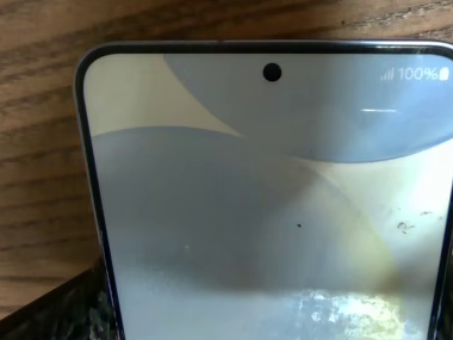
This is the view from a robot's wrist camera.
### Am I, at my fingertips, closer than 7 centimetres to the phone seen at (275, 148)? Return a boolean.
True

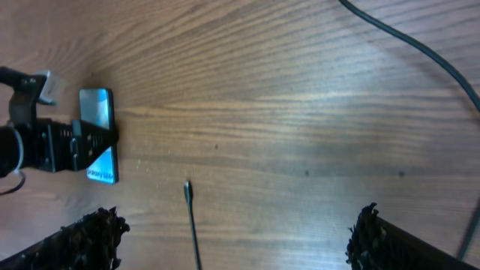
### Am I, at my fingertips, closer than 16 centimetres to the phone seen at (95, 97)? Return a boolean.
False

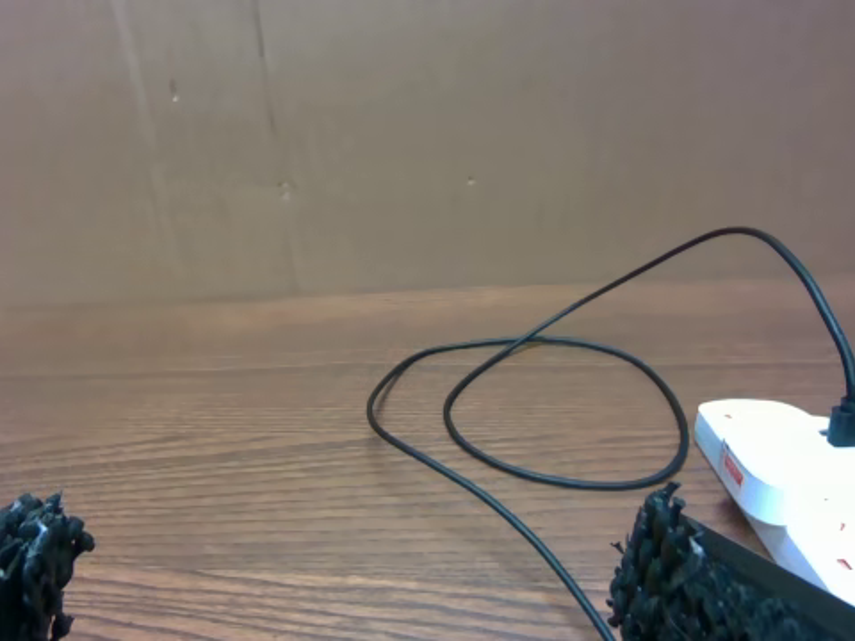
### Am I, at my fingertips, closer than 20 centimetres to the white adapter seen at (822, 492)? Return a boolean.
False

